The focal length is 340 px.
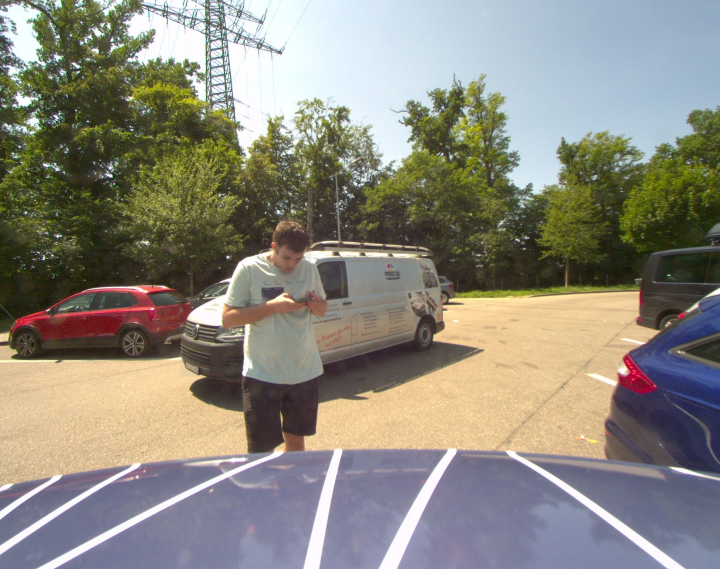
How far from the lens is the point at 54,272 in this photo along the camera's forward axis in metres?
17.6

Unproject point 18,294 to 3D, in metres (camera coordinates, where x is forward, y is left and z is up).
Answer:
(17.34, 18.79, -0.56)

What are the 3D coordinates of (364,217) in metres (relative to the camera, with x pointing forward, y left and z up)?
(26.86, -0.32, 5.32)

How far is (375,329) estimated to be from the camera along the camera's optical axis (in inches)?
222

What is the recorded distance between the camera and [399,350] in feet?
20.5

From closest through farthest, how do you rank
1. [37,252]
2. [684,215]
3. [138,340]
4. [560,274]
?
[138,340] < [37,252] < [684,215] < [560,274]

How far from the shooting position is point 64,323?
6.61m

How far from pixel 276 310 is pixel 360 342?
3586mm

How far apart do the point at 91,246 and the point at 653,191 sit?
40798 millimetres

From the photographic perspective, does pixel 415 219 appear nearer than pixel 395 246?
Yes

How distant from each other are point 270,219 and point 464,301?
48.5 feet

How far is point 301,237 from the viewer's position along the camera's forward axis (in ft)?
87.6

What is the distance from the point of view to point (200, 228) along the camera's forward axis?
15.8 meters

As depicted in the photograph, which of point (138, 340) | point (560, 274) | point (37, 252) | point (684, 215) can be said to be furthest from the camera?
point (560, 274)

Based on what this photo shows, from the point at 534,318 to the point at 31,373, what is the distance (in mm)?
14103

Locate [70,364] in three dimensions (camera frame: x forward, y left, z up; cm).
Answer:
(674, 612, -169)

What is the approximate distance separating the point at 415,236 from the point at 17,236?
24.2 m

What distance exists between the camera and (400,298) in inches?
247

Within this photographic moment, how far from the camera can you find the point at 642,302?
756 cm

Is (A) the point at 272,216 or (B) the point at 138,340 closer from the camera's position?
(B) the point at 138,340

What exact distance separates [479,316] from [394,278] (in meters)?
8.37

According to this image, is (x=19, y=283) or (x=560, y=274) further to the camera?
(x=560, y=274)

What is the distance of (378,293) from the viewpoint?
5816 millimetres
